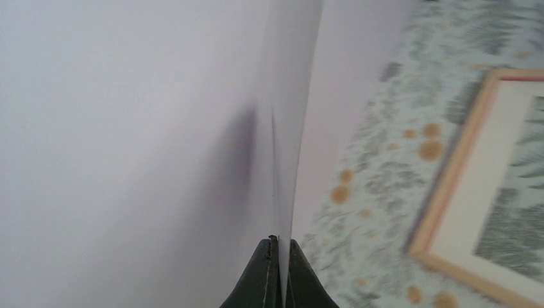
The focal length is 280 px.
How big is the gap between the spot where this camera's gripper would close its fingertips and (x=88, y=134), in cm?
27.7

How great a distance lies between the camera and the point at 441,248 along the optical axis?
400 mm

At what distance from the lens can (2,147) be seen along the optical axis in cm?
24.5

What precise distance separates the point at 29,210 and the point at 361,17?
0.590m

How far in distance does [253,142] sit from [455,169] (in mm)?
316

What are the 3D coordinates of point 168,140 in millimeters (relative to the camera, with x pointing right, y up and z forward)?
(-129, 16, 342)

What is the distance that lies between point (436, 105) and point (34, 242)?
2.014 feet

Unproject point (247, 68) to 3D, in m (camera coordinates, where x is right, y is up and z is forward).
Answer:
(-0.036, 0.120, 0.394)

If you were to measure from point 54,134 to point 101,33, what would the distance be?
11.0 cm

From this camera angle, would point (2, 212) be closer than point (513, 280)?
Yes

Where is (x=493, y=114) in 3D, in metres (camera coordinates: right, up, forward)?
(0.352, 0.062, 0.439)

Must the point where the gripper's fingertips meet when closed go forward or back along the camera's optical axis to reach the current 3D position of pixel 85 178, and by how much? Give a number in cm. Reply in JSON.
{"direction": "forward", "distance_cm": 19.6}

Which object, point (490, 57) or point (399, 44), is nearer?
point (490, 57)

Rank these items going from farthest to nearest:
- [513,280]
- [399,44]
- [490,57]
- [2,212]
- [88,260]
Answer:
1. [399,44]
2. [490,57]
3. [513,280]
4. [88,260]
5. [2,212]

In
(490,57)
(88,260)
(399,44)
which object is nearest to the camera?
(88,260)

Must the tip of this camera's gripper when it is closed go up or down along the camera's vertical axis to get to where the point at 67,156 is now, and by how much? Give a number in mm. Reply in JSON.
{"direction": "up", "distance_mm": 31}

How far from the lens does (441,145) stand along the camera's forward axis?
1.544 ft

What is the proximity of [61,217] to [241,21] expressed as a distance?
0.316 meters

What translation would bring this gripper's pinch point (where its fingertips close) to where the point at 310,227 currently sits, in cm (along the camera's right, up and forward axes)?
(7.3, -11.6, 46.6)

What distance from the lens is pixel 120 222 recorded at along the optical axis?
323mm

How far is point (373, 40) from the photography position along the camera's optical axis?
58.3 cm

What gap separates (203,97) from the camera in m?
0.360

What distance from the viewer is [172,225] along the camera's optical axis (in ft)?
1.208

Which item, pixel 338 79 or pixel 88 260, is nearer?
pixel 88 260

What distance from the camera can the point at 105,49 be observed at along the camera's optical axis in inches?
11.08

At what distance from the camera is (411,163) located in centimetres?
48.8

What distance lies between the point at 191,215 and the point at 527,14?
65.1cm
